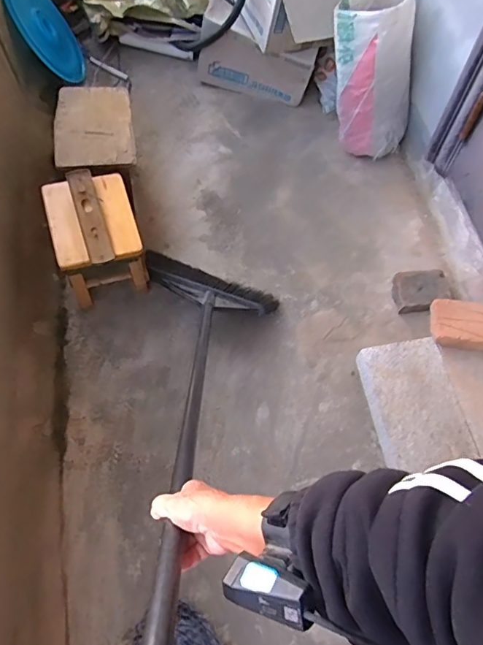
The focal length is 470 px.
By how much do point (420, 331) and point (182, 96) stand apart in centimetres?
111.1

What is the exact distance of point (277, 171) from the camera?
155.9 centimetres

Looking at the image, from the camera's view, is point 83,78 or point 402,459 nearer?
point 402,459

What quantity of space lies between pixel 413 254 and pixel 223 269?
61.3 centimetres

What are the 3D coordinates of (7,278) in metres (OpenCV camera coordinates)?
(-0.561, -0.106, 1.153)

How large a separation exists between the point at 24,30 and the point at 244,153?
2.406 ft

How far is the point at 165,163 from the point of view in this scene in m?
1.556

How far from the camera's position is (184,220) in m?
1.463

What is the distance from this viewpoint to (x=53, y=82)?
5.071 ft

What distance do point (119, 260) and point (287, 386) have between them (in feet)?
1.784

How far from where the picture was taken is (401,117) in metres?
1.510

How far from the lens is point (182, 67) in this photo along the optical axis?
1716 millimetres

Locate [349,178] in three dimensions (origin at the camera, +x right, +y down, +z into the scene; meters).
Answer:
(0.364, -0.483, 1.579)

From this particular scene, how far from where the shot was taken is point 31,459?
1110mm

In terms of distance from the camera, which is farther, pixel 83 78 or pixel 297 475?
pixel 83 78

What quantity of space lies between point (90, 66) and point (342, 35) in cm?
90.2

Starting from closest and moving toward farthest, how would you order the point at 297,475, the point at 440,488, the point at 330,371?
the point at 440,488
the point at 297,475
the point at 330,371

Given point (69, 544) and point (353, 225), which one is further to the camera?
point (353, 225)

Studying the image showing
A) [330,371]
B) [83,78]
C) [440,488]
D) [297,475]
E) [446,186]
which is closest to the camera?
[440,488]

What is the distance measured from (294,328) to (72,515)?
730 millimetres

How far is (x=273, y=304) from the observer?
4.391 ft

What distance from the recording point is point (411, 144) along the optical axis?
5.204 feet

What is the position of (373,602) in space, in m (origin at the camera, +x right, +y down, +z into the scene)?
(0.084, 0.179, 0.304)
